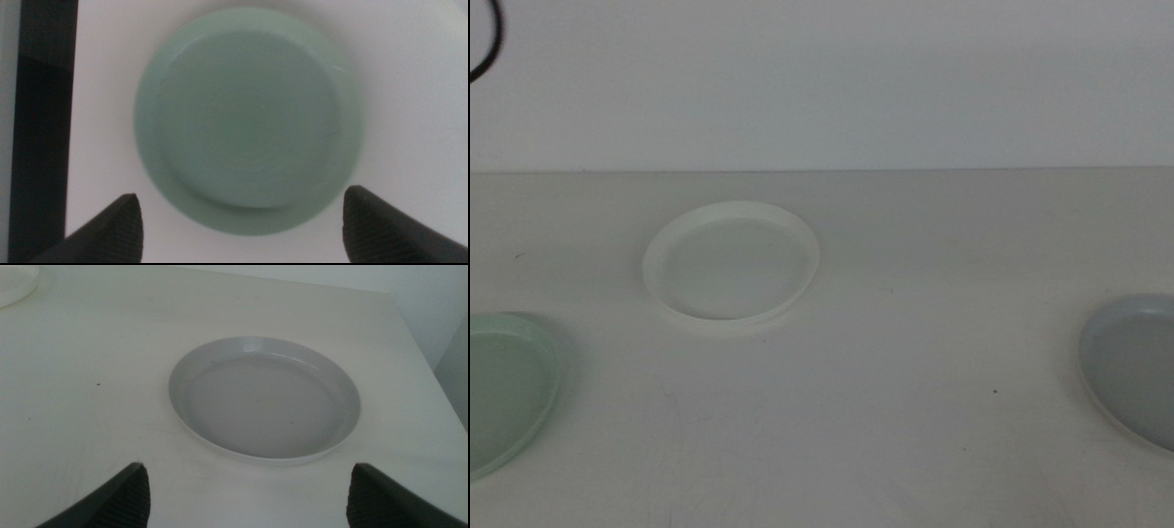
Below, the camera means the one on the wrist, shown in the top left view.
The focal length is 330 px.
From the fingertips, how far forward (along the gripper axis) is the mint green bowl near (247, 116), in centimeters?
Approx. 16.7 centimeters.
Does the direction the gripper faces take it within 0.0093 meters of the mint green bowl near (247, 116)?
Nope.
